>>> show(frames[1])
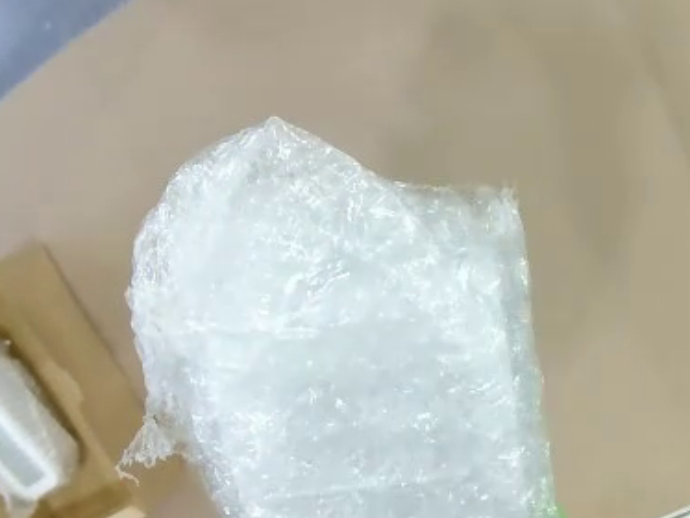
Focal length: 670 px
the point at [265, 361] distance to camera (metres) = 0.098
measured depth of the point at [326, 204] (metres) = 0.097
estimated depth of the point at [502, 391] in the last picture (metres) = 0.097
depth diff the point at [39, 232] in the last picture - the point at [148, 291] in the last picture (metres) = 0.466
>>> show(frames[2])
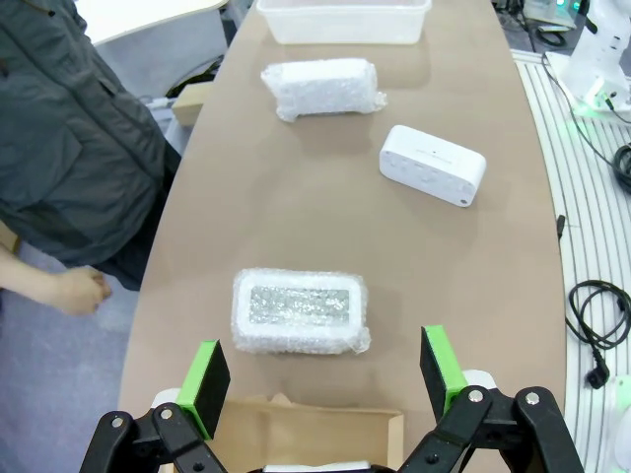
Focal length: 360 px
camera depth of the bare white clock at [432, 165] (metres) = 0.421
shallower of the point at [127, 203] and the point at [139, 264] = point at [127, 203]
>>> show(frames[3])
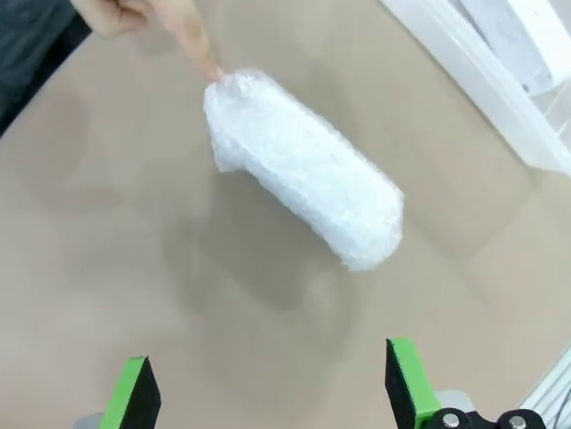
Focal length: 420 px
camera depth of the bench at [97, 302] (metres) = 0.360
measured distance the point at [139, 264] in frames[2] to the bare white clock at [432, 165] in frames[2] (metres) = 0.667
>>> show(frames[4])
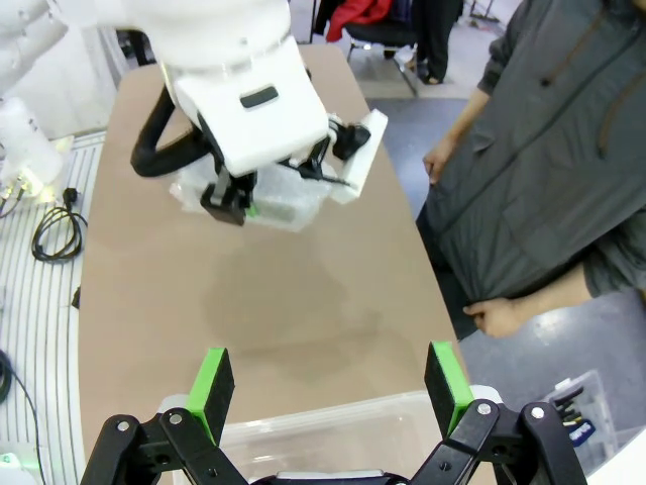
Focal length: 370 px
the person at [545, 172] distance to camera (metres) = 0.477
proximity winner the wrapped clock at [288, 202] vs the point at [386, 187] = wrapped clock at [288, 202]
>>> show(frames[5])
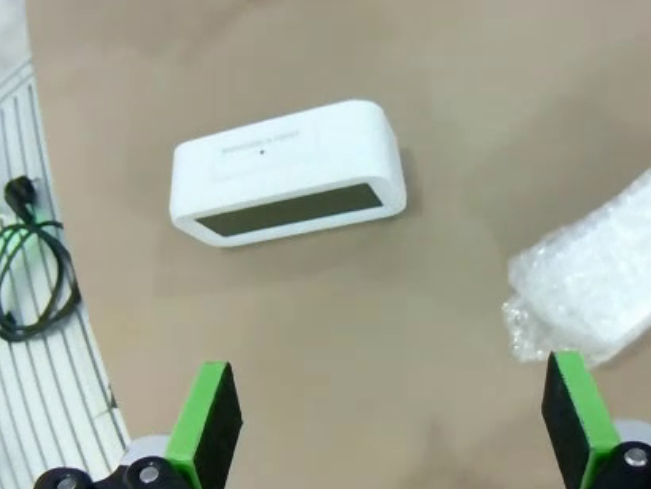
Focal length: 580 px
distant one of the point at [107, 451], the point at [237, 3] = point at [107, 451]
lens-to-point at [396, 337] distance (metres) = 0.342
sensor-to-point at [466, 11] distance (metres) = 0.380
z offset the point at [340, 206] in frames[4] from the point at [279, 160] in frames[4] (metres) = 0.445
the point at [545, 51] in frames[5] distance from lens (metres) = 0.353
